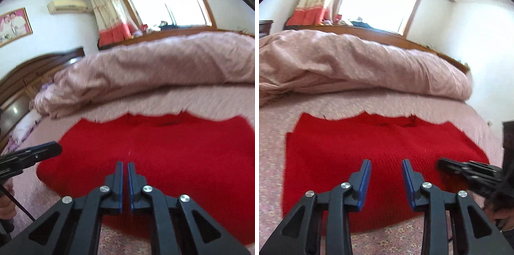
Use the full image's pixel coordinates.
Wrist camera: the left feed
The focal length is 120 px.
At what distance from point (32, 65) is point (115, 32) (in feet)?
5.16

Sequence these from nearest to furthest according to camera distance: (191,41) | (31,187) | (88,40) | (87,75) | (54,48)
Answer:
(31,187)
(191,41)
(87,75)
(54,48)
(88,40)

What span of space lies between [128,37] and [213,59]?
6.665ft

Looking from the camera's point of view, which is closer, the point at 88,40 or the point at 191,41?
the point at 191,41

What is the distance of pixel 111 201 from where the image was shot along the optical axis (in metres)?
0.06

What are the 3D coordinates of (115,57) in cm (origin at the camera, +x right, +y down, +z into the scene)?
(-3.9, -23.3, 35.4)

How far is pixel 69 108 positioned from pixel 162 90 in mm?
414

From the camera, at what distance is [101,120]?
364 millimetres

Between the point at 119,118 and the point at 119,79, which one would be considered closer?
the point at 119,118

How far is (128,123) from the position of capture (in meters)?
0.29

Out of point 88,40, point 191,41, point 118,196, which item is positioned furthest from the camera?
point 88,40

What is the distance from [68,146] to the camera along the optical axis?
244 mm

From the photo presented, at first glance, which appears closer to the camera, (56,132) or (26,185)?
(26,185)

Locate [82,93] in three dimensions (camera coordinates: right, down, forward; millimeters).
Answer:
(-173, -132, 432)

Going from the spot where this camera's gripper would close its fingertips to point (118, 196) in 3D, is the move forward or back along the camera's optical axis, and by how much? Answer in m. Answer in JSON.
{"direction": "back", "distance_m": 0.059}

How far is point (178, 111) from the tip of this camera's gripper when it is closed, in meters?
0.21

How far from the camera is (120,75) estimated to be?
361 millimetres

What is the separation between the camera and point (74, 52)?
1487 millimetres

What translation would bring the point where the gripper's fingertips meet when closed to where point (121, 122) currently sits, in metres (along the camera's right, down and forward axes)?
(-0.011, -0.055, 0.174)

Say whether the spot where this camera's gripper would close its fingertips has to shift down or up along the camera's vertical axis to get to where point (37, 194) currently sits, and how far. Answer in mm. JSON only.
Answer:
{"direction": "down", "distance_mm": 120}

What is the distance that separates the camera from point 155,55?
302 mm

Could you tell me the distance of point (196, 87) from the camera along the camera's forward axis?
1.062 feet

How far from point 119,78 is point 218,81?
32.4 centimetres

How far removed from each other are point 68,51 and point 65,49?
80 millimetres

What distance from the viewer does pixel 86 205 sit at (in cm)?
5.5

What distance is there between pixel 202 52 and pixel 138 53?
202mm

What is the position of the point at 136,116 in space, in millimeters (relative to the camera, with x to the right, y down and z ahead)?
(23, -28, 303)
